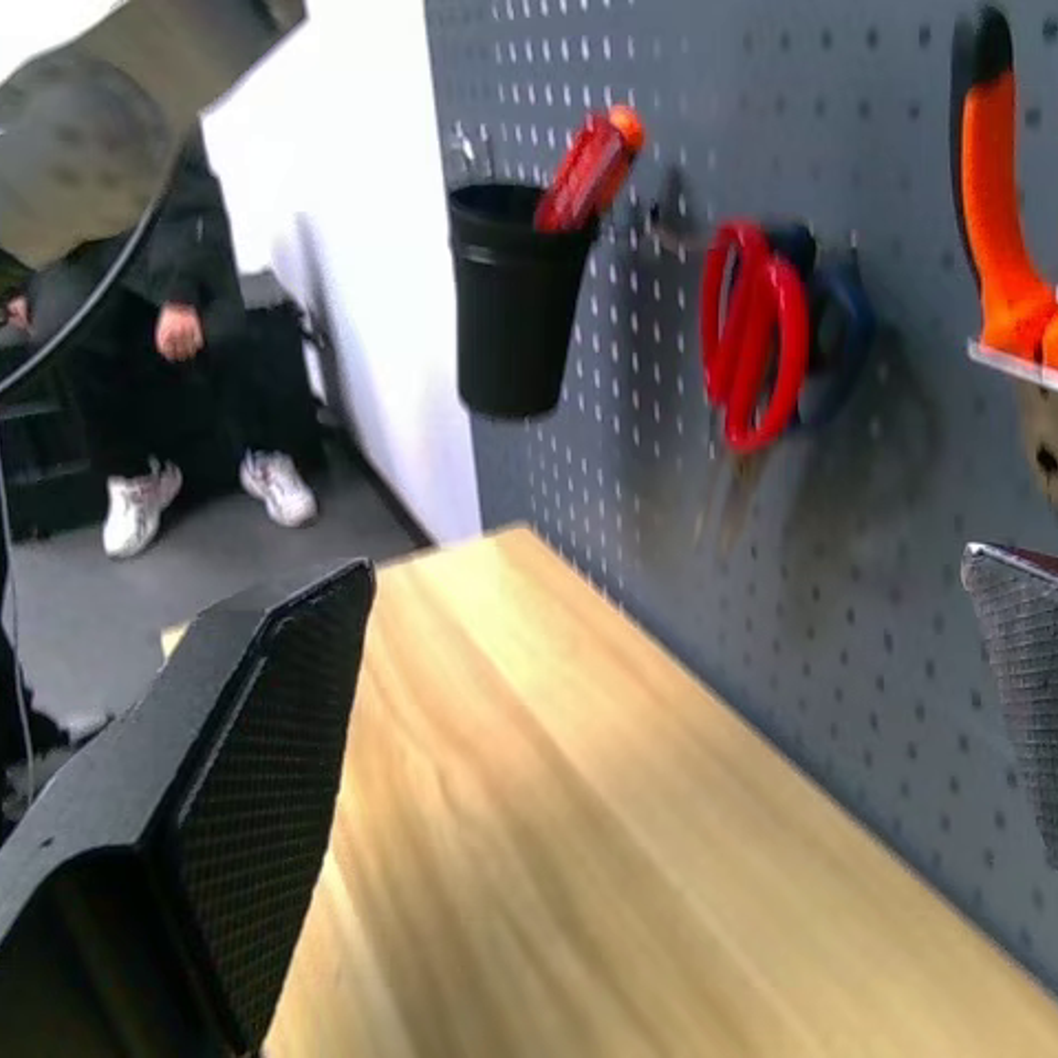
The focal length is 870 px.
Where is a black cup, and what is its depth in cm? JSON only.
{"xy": [516, 274], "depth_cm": 43.8}
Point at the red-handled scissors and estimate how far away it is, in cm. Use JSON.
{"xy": [750, 329], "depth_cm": 32.4}
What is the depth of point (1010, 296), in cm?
24.3
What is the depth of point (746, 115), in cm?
38.3
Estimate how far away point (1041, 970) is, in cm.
37.1
